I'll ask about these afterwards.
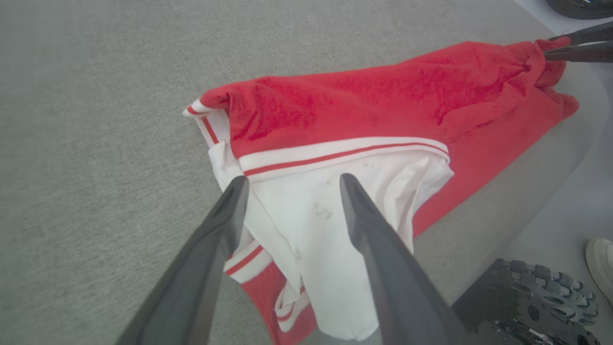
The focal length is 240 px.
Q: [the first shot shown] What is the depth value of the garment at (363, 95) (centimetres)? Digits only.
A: 21.8
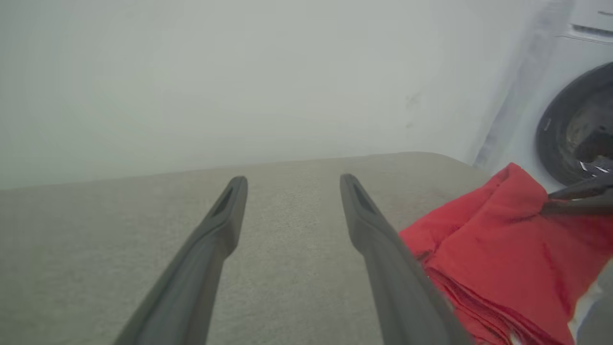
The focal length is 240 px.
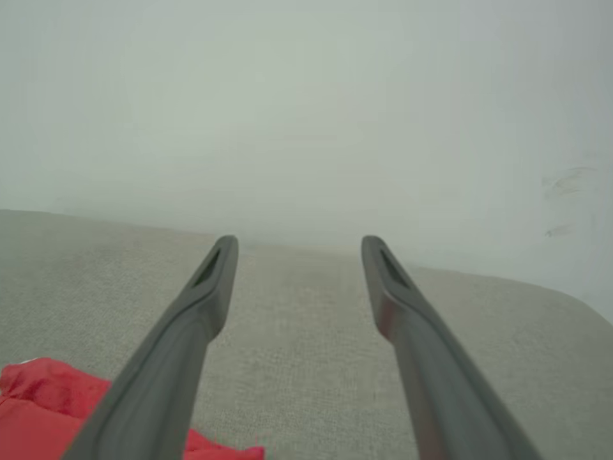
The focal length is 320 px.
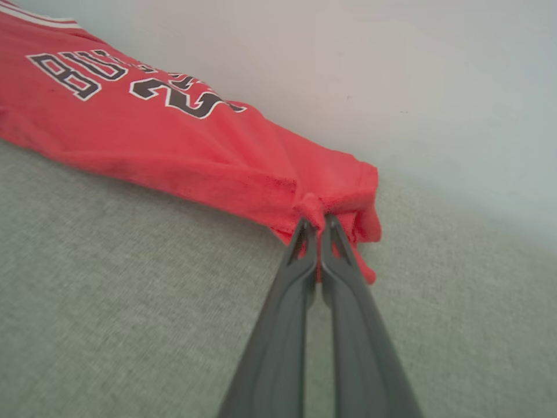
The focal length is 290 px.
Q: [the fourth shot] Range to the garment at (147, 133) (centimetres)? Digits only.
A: 17.0
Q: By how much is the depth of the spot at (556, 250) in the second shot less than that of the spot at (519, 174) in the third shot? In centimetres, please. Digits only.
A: 30.2
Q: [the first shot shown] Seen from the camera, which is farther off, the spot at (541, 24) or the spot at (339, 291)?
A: spot at (541, 24)
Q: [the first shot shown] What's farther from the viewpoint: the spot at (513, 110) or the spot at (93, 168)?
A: spot at (513, 110)
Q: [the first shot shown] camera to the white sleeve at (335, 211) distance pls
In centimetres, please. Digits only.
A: 15.6
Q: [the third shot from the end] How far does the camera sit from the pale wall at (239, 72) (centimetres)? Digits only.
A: 53.5
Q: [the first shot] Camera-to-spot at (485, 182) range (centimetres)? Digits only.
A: 21.2
